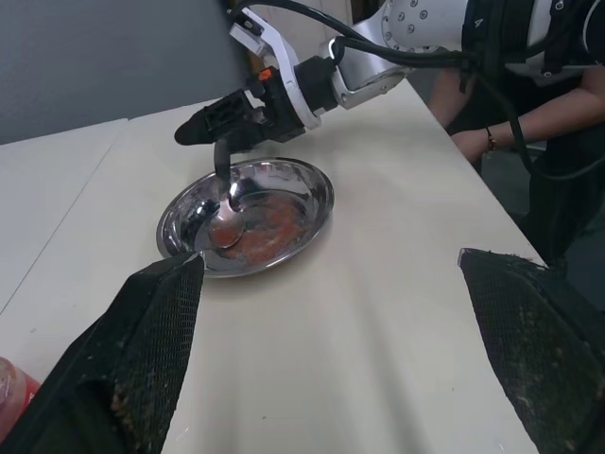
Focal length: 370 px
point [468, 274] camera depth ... 3.9 in.
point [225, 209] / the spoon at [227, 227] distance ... 0.9 in.
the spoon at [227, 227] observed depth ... 12.1 in.
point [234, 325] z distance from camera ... 9.4 in.
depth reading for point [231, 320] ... 9.5 in.
